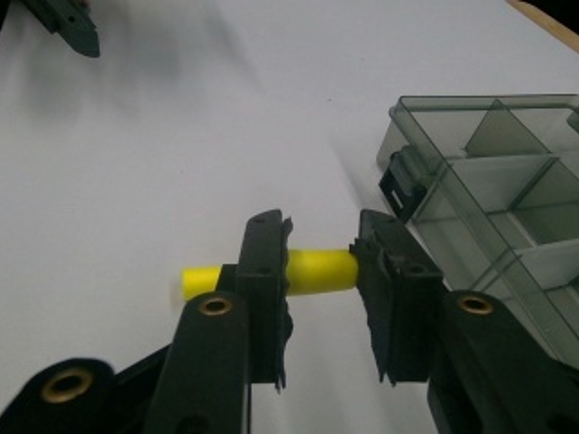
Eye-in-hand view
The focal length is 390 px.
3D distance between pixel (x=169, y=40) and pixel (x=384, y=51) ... 17.4 cm
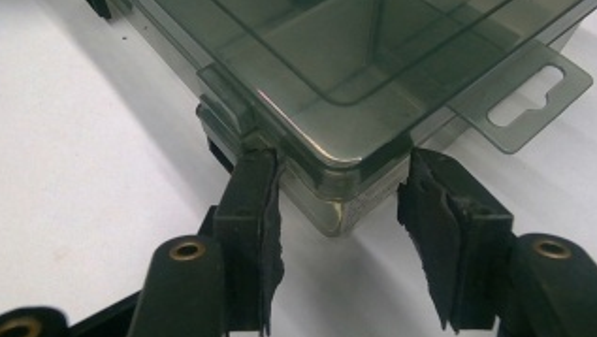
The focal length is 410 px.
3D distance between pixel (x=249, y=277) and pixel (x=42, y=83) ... 14.7 cm
